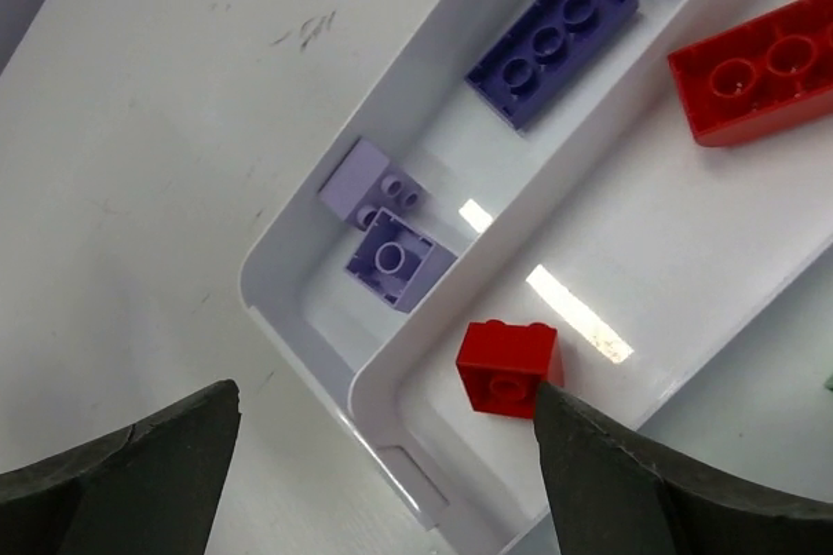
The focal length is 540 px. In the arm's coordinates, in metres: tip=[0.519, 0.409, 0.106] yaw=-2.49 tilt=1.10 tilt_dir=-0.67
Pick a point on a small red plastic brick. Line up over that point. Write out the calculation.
Small red plastic brick: pixel (510, 368)
Spot straight below the gripper: (464, 401)
Gap right in the image ≈ 0.023 m
Gap up in the image ≈ 0.010 m
Image right, in the arm's axes = (cos(yaw), sin(yaw)) = (cos(-2.49), sin(-2.49)) = (-0.795, -0.606)
Image up, in the arm's axes = (-sin(yaw), cos(yaw)) = (0.606, -0.795)
Move = gap right × image right + gap up × image up = 0.023 × (-0.795, -0.606) + 0.010 × (0.606, -0.795) = (-0.012, -0.022) m
Goal = tip + move = (0.519, 0.409) + (-0.012, -0.022) = (0.507, 0.387) m
Distance to move = √((-0.012)² + (-0.022)²) = 0.025 m
Already lined up (within 0.02 m)? 0.025 ≥ 0.02, so no
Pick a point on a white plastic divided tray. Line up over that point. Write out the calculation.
White plastic divided tray: pixel (455, 145)
Spot straight below the gripper: (464, 401)
Gap right in the image ≈ -0.007 m
Gap up in the image ≈ 0.113 m
Image right, in the arm's axes = (cos(yaw), sin(yaw)) = (cos(-2.49), sin(-2.49)) = (-0.795, -0.606)
Image up, in the arm's axes = (-sin(yaw), cos(yaw)) = (0.606, -0.795)
Move = gap right × image right + gap up × image up = -0.007 × (-0.795, -0.606) + 0.113 × (0.606, -0.795) = (0.074, -0.086) m
Goal = tip + move = (0.519, 0.409) + (0.074, -0.086) = (0.593, 0.323) m
Distance to move = √(0.074² + (-0.086)²) = 0.113 m
Already lined up (within 0.02 m)? 0.113 ≥ 0.02, so no
